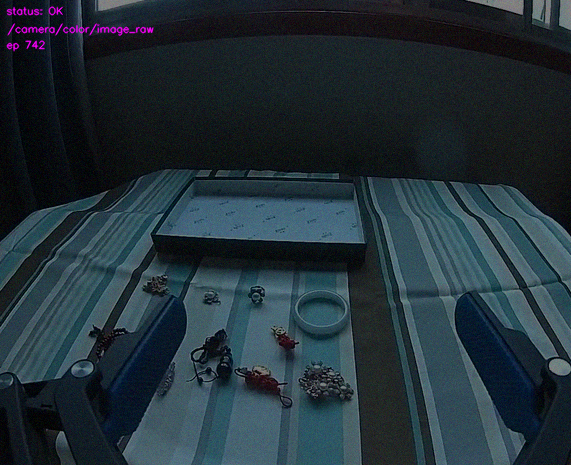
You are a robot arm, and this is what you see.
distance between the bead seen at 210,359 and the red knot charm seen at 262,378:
0.068 metres
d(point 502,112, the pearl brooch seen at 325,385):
1.017 metres
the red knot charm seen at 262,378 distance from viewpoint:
0.321 metres
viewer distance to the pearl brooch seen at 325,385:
0.310 metres
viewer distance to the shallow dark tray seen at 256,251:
0.494 metres
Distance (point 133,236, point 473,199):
0.725 metres
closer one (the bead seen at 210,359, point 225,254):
the bead seen at 210,359
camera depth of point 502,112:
0.857 metres
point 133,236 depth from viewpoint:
0.561 metres
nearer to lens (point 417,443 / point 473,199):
point 417,443
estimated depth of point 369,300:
0.419 metres
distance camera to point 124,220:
0.602 metres
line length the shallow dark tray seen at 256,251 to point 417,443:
0.341 metres
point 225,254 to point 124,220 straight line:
0.255 metres
